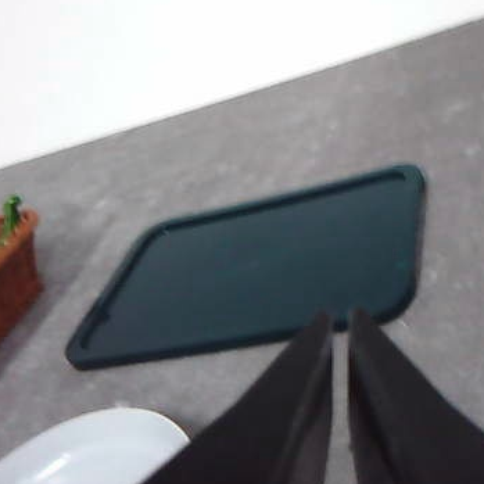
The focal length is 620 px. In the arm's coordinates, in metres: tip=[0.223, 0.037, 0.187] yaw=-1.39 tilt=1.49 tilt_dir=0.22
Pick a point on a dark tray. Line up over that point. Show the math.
Dark tray: at (257, 264)
Going straight down, the gripper lands: below the picture
Offset right in the picture ≈ -0.129 m
Offset up in the picture ≈ 0.291 m
Picture right, in the arm's axes = (cos(yaw), sin(yaw)) = (cos(-1.39), sin(-1.39)) = (0.180, -0.984)
Picture up, in the arm's axes = (-sin(yaw), cos(yaw)) = (0.984, 0.180)
Move = offset right × picture right + offset up × picture up = -0.129 × (0.180, -0.984) + 0.291 × (0.984, 0.180) = (0.263, 0.179) m
New position = tip + move = (0.223, 0.037) + (0.263, 0.179) = (0.486, 0.216) m
Length of the move = √(0.263² + 0.179²) = 0.318 m
Lined up to begin with (within 0.02 m)? 0.318 ≥ 0.02, so no
